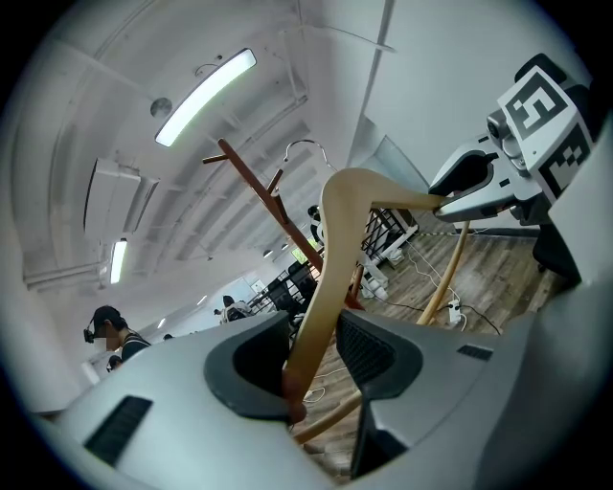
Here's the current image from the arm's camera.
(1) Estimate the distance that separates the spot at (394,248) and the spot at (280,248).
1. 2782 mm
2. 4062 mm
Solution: 2. 4062 mm
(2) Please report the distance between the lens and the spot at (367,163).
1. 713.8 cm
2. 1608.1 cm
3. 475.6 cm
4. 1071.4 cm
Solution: 3. 475.6 cm
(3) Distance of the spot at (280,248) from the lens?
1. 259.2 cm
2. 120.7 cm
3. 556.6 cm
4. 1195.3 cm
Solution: 3. 556.6 cm
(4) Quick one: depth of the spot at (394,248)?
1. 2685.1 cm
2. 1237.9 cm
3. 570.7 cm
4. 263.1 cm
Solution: 4. 263.1 cm
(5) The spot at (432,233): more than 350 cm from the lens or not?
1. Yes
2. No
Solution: 2. No
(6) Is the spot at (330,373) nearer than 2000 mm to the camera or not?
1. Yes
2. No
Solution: 1. Yes
